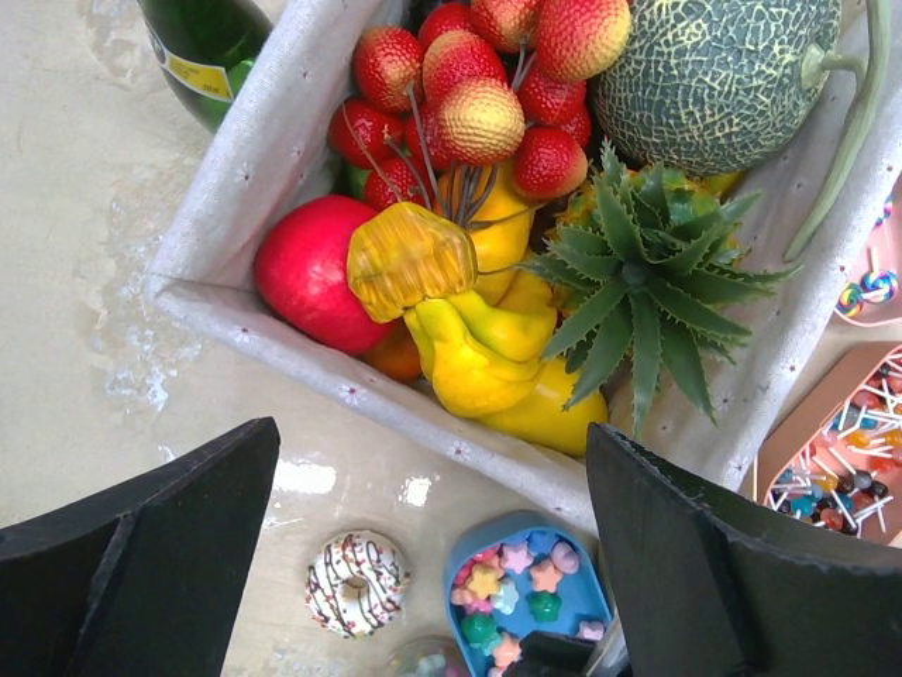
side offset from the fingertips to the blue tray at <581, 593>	10 centimetres right
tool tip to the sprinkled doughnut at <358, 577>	27 centimetres
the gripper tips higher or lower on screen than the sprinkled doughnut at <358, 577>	higher
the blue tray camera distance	40 centimetres
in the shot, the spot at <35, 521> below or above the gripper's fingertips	below
